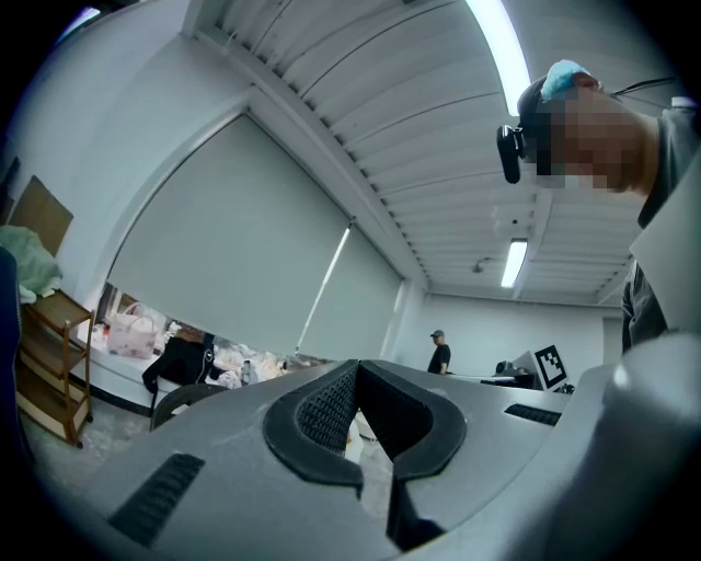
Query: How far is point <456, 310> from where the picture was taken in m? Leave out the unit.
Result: 3.11
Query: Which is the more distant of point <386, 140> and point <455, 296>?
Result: point <455, 296>
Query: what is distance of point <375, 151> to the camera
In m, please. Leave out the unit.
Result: 1.42
